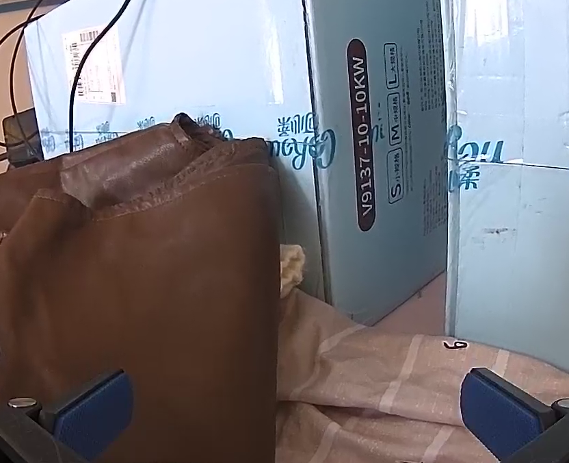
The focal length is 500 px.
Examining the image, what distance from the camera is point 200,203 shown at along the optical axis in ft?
0.88

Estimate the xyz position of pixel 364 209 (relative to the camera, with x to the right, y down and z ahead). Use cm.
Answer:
(4.9, -1.4, 31.6)

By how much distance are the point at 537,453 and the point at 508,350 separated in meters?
0.19

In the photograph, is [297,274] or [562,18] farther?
[297,274]

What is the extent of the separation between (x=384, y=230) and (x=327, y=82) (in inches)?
4.43

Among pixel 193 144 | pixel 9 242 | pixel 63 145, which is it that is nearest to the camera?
pixel 9 242

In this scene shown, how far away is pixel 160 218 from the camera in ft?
0.91

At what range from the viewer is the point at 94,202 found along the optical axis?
318 millimetres

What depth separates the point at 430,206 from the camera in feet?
1.25

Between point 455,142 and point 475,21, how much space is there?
0.06m

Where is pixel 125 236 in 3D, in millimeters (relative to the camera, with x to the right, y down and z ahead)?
(-90, 2, 281)

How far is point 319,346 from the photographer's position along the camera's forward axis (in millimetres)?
263

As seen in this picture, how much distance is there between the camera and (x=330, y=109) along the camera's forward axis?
276mm

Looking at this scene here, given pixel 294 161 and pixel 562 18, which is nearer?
pixel 562 18

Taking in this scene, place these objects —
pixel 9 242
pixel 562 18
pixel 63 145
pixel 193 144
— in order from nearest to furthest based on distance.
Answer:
1. pixel 562 18
2. pixel 9 242
3. pixel 193 144
4. pixel 63 145

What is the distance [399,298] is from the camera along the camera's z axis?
368mm

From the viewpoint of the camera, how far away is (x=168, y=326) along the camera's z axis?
235 mm

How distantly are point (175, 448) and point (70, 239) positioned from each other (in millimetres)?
144

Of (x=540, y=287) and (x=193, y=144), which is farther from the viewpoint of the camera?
(x=193, y=144)

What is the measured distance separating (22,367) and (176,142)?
16.4cm

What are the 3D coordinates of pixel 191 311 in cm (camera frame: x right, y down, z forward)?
(-4.4, 3.7, 23.6)

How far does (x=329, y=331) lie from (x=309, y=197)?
77 millimetres

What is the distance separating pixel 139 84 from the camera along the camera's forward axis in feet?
1.29
